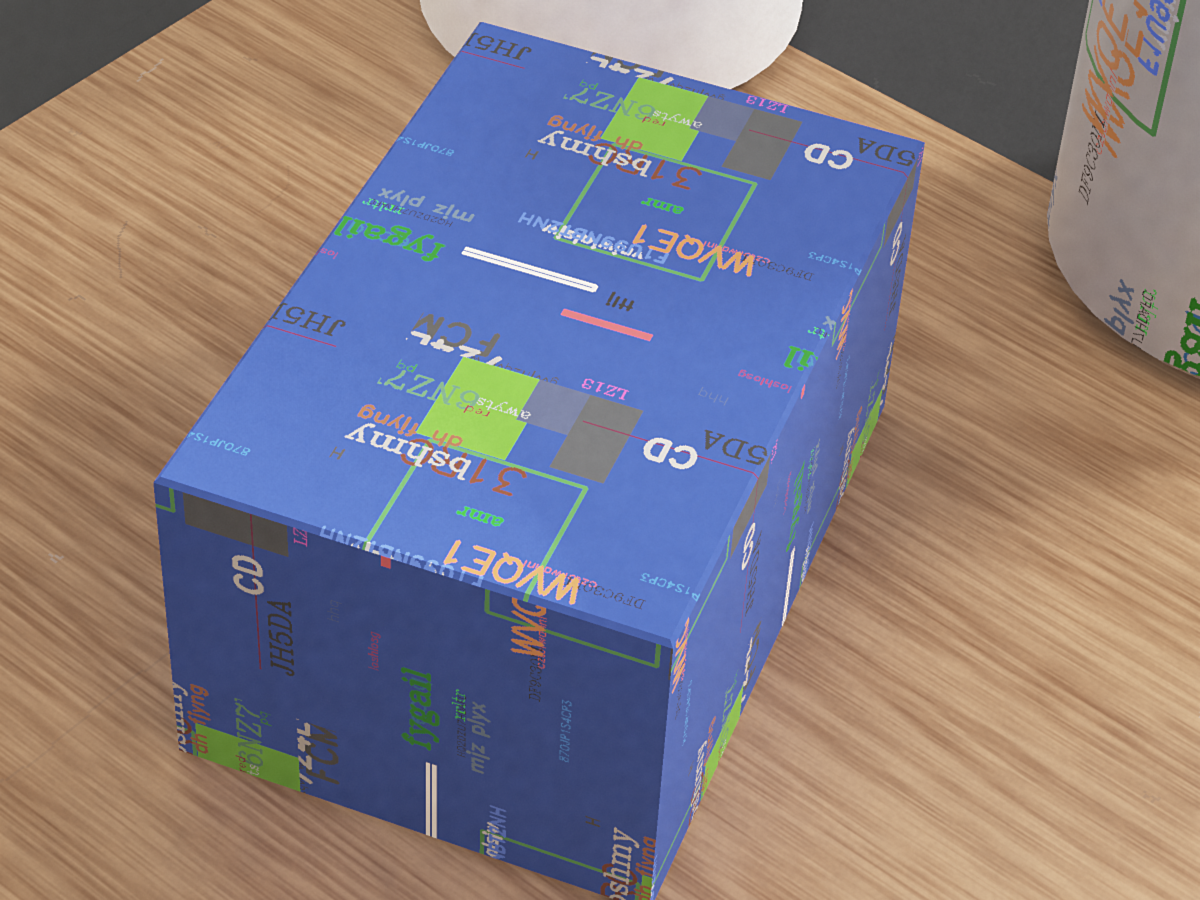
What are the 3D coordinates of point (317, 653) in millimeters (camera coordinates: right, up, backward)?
(-42, -30, -428)

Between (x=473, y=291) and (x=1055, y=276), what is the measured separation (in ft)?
0.48

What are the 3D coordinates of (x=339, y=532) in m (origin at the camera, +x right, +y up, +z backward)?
(-0.037, -0.012, -0.409)

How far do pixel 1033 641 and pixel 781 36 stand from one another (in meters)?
0.16

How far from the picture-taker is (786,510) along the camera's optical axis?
453 mm

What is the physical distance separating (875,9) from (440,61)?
0.09 metres

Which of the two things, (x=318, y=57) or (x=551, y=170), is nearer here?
(x=551, y=170)

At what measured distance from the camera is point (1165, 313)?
51.8 cm

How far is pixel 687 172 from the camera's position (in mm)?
469

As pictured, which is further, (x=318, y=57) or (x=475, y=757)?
(x=318, y=57)

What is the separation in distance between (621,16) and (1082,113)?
93 millimetres

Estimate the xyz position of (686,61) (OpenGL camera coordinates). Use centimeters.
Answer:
(1.7, 7.6, -56.7)

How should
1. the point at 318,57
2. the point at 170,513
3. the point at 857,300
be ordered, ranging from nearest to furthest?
the point at 170,513 < the point at 857,300 < the point at 318,57

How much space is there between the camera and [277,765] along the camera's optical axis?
451mm

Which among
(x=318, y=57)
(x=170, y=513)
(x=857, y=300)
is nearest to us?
(x=170, y=513)

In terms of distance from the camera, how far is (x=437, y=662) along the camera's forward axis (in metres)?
0.42

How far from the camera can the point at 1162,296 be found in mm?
516

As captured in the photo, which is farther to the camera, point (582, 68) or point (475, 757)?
point (582, 68)

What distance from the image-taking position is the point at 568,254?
1.487 ft

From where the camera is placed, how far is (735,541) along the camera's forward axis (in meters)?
0.42

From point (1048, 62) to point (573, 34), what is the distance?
10.5cm

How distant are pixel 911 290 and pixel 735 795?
12.6cm

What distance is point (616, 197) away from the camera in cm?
46.4
